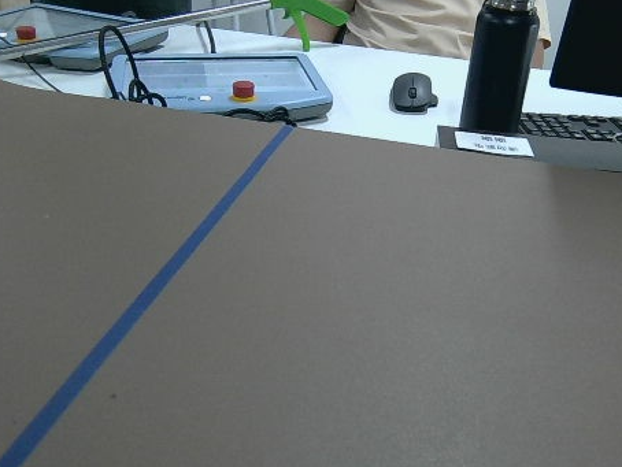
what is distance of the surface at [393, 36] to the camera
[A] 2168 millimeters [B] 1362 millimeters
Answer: [B] 1362 millimeters
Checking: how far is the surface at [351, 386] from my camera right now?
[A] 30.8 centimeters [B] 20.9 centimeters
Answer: [A] 30.8 centimeters
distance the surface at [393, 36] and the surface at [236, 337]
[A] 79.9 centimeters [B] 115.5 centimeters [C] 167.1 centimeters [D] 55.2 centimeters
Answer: [B] 115.5 centimeters
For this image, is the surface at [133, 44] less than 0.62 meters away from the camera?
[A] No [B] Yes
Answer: [A] No
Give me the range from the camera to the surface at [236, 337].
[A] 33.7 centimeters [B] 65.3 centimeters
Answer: [A] 33.7 centimeters
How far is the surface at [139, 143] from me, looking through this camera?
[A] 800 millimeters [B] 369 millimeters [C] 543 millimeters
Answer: [C] 543 millimeters
